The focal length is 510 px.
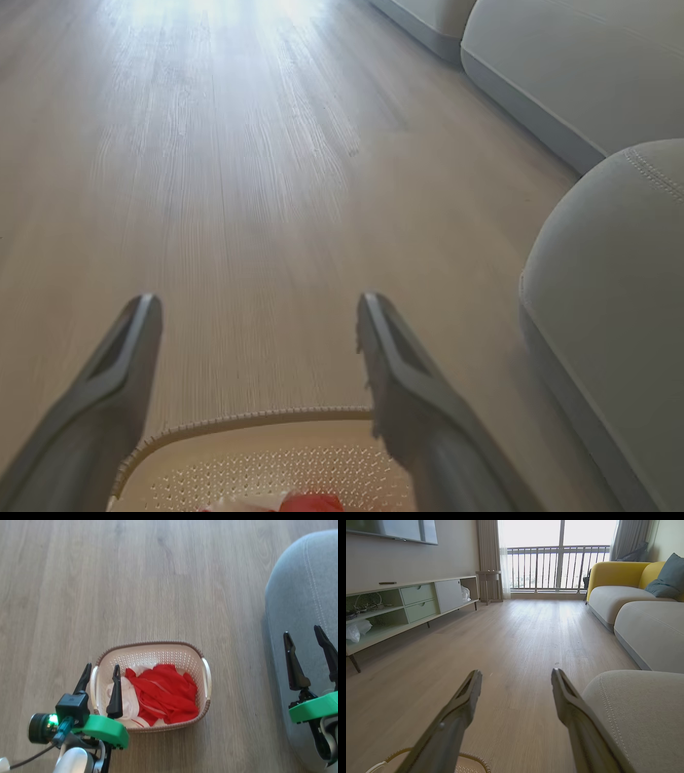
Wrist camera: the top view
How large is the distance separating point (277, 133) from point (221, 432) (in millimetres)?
896

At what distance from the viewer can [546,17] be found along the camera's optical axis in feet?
4.047

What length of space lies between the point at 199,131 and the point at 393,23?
130.8 cm

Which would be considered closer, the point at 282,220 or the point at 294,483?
the point at 294,483

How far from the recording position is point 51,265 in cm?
74.7

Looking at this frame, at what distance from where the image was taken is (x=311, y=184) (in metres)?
1.041

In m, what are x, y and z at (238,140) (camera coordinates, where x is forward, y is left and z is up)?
(1.151, 0.240, 0.270)

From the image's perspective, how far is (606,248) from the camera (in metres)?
0.557

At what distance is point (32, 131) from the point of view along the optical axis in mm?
1050

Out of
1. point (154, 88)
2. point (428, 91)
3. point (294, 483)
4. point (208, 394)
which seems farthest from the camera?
point (428, 91)

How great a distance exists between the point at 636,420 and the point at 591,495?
0.153m

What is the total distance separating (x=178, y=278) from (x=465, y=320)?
44.9cm

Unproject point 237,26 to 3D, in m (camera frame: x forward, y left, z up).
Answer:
(1.866, 0.394, 0.874)

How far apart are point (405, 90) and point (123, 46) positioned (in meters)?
0.918

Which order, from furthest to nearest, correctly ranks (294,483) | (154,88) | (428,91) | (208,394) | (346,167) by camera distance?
(428,91) > (154,88) > (346,167) > (208,394) > (294,483)

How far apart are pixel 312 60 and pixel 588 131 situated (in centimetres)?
90.2

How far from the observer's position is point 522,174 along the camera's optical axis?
1229 mm

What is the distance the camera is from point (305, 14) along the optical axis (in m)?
2.086

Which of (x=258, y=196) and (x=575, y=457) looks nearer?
(x=575, y=457)

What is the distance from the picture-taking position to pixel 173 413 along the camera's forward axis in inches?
23.08

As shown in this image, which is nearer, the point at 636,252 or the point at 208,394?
the point at 636,252

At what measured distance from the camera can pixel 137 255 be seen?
2.618 ft

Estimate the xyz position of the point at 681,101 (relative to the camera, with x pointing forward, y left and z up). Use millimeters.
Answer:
(927, -578, 267)
